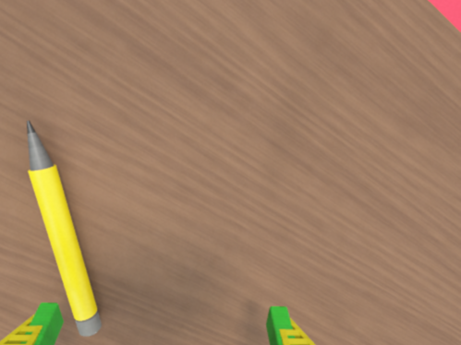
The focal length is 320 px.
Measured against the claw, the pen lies left.
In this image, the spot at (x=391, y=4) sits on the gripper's right.
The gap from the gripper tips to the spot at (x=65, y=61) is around 9.6 cm.
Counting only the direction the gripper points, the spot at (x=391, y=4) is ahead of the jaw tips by 6.3 cm.
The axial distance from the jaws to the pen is 1.8 cm.
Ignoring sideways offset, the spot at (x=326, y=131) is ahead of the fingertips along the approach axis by 4.8 cm.
